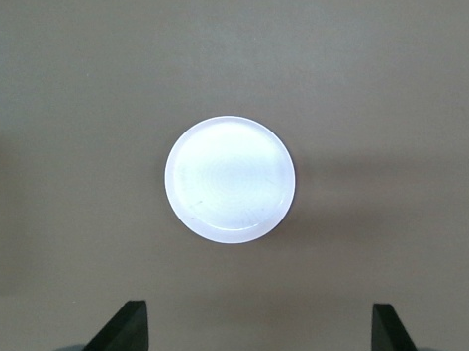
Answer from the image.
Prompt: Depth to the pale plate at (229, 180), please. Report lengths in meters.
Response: 0.552 m from the camera.

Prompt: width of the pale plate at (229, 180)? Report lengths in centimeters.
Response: Something like 18.5 cm.

